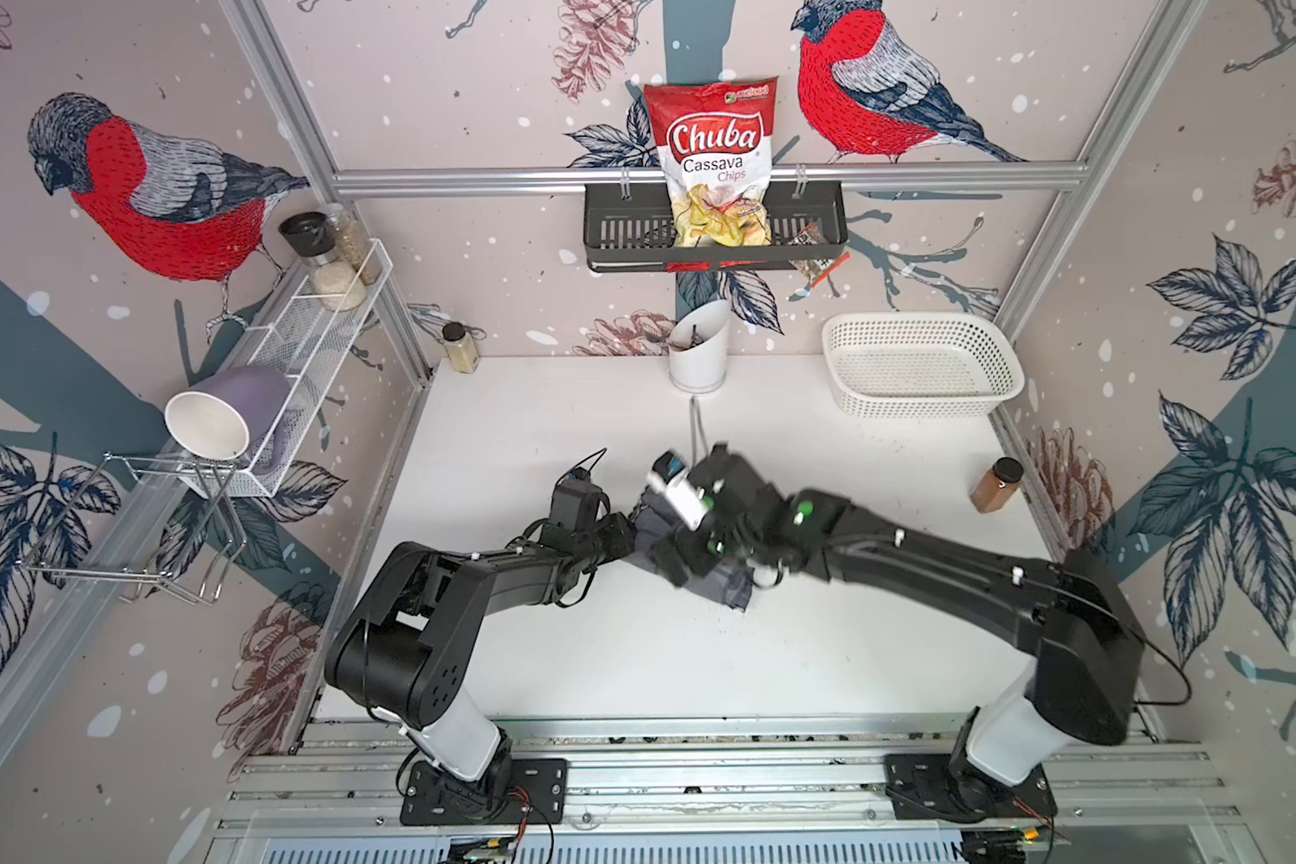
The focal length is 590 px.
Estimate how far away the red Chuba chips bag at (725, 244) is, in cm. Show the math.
Actual size ≈ 13.7 cm
Edges: (680, 245), (770, 244)
Size in pixels = √((770 − 680)² + (245 − 244)²) = 90 px
Depth = focal length × actual size ÷ size in pixels = 590 × 13.7 ÷ 90 = 89.8 cm
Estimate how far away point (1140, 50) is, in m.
0.81
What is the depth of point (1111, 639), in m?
0.48
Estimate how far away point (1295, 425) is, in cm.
63.1
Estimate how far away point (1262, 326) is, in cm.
68.3
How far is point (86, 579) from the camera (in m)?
0.55
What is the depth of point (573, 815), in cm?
73.6
